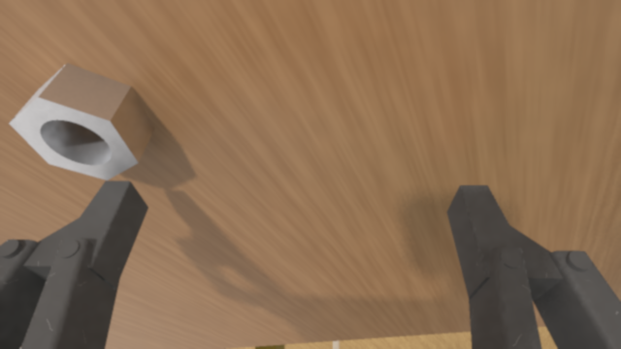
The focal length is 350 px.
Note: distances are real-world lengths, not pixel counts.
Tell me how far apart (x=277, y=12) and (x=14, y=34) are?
6.2 cm

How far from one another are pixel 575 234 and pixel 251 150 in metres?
0.127

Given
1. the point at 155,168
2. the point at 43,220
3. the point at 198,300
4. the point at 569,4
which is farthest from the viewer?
the point at 198,300

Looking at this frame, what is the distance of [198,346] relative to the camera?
307 millimetres

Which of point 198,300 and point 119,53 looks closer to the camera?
point 119,53

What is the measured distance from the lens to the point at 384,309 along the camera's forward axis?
0.211m

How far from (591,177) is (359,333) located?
189mm

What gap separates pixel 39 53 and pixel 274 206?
8.1 cm

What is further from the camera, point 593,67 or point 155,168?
point 155,168

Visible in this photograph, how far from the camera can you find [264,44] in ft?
0.262

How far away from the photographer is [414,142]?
10.2 centimetres

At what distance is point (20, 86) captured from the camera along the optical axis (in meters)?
0.093

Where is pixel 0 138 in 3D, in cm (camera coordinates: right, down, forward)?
(-9.6, -1.1, 10.9)

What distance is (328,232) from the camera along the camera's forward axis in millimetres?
143

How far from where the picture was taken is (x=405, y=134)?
99 millimetres

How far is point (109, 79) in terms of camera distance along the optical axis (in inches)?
3.49

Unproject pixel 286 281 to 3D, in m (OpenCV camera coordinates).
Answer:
(-0.013, 0.057, 0.185)

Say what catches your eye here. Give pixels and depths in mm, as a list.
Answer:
- nut (92, 111): 81 mm
